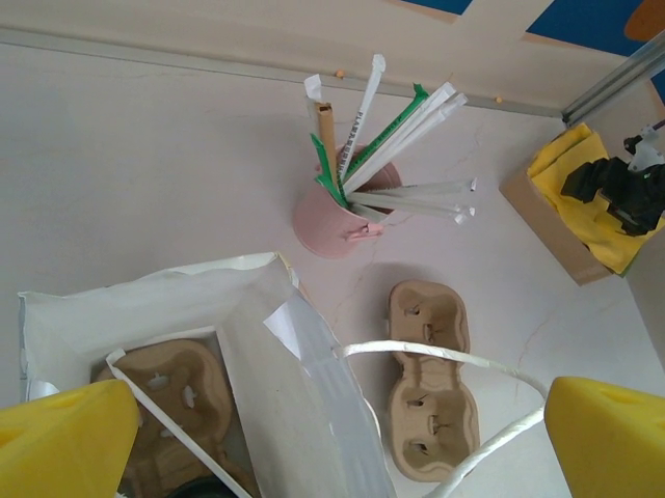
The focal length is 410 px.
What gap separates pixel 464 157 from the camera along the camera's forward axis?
66.9cm

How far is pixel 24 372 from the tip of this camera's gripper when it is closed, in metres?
0.128

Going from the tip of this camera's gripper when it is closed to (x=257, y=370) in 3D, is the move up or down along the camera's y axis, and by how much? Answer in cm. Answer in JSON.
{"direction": "down", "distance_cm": 6.1}

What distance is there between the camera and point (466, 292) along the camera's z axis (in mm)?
568

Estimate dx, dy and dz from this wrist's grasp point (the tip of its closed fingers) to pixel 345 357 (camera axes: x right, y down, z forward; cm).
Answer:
(0.4, 1.8, 10.3)

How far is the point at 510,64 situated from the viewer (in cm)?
69.8

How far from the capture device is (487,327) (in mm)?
559

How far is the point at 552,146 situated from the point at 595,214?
5.27 inches

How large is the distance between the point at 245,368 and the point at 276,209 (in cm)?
22.7

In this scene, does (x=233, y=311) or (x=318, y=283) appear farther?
(x=318, y=283)

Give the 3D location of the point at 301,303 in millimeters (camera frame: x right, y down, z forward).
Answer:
(-16, 28, 206)

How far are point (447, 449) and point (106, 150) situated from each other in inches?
20.01

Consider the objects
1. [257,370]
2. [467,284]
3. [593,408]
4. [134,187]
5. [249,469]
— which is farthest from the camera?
[467,284]

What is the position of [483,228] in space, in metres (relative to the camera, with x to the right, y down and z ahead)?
(0.230, -0.030, 0.624)

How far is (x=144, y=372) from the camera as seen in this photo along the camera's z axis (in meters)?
0.364

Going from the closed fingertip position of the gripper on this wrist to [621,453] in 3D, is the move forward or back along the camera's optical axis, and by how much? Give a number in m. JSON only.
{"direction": "back", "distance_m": 0.023}

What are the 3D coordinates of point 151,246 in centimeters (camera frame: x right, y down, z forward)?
(-19.6, -0.2, 43.9)

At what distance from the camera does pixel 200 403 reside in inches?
15.00

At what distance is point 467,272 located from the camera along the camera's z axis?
0.582 meters

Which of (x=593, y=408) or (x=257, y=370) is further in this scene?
(x=257, y=370)

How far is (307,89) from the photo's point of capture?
33.6 centimetres

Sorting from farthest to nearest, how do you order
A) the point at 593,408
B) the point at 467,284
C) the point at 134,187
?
the point at 467,284 > the point at 134,187 > the point at 593,408

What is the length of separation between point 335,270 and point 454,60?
0.420 metres

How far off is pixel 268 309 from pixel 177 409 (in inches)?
8.37

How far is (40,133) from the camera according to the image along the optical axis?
1.446 feet

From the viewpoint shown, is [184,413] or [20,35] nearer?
[184,413]

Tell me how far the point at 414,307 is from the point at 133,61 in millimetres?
474
